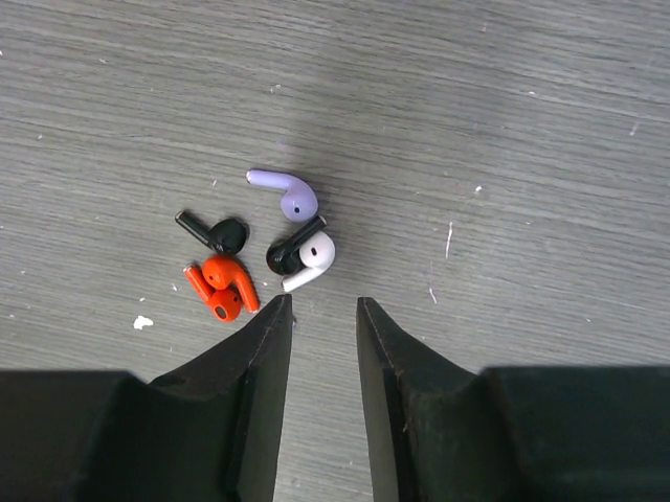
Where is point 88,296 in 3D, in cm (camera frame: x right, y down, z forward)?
(-11.9, 2.0, 20.2)

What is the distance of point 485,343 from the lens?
19.4cm

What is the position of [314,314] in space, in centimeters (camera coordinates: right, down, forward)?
(-0.7, 2.8, 19.5)

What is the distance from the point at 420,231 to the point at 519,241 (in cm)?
4.3

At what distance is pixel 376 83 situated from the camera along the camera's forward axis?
163mm

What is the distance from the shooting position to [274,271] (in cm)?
18.1

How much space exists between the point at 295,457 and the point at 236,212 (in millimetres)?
137

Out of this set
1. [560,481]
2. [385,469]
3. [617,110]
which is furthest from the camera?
[617,110]

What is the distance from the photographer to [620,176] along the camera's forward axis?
16.6cm

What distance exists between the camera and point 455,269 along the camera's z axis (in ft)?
0.602

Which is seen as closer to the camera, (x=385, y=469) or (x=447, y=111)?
(x=385, y=469)

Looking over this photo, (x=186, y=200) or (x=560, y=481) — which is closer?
(x=560, y=481)

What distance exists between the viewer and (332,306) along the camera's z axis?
0.635 ft

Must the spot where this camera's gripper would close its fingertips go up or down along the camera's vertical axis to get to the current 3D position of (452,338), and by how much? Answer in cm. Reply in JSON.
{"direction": "down", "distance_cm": 2.1}

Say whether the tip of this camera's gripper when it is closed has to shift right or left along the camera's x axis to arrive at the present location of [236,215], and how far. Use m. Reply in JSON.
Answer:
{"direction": "left", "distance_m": 0.039}

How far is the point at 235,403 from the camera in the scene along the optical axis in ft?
0.205

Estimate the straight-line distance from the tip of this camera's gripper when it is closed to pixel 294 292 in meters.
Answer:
0.046

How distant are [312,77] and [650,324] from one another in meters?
0.185

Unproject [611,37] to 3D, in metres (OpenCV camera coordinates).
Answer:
(0.105, -0.082, 0.152)

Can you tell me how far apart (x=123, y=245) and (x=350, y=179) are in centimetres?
11.1

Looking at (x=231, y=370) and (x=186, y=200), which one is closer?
(x=231, y=370)

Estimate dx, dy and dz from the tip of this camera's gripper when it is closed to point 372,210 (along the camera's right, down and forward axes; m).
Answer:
(0.021, -0.037, 0.029)

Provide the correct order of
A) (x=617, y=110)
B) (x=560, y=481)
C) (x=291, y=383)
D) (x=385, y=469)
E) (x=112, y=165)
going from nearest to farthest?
(x=560, y=481)
(x=385, y=469)
(x=617, y=110)
(x=112, y=165)
(x=291, y=383)

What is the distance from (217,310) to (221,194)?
0.052m

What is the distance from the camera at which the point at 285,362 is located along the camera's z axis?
0.127m

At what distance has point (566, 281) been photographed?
7.15 inches

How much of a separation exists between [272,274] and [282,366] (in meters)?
0.078
